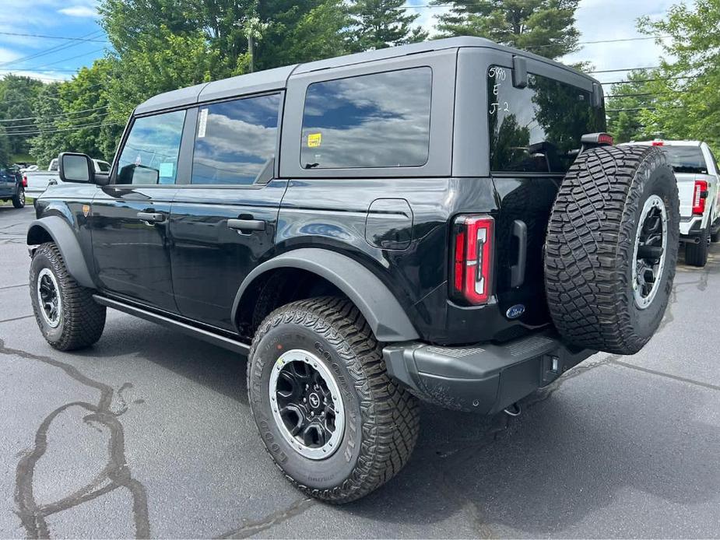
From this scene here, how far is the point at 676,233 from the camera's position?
2.84m

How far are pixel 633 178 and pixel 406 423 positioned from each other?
138 cm

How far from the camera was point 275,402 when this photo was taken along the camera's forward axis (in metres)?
2.70

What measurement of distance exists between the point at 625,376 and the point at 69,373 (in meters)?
4.14

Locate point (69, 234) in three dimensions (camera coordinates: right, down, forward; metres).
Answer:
(-2.21, -0.27, 4.24)

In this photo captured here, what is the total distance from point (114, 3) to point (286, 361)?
25534 millimetres

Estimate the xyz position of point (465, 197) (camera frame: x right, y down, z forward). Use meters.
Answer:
(0.42, -0.29, 2.19)

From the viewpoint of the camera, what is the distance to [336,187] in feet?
8.48

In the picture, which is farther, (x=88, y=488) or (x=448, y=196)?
(x=88, y=488)

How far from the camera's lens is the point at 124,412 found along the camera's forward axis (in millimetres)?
3500

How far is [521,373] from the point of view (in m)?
2.30

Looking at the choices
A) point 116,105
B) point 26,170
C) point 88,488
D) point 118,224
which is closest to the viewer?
point 88,488

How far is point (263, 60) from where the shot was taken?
22359mm

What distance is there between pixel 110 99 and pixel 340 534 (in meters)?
24.5

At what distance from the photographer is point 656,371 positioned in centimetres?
430

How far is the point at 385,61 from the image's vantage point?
8.25ft

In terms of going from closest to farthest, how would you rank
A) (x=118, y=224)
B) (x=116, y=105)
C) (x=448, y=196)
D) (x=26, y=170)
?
1. (x=448, y=196)
2. (x=118, y=224)
3. (x=116, y=105)
4. (x=26, y=170)

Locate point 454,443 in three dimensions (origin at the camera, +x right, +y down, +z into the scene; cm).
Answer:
(53, 98, 315)

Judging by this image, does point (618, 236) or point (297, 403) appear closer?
point (618, 236)

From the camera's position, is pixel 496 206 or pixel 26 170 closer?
pixel 496 206

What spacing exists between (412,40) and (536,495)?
37.7 m

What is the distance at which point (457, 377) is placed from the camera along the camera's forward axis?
2.16 m

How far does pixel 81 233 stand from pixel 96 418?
4.83 feet
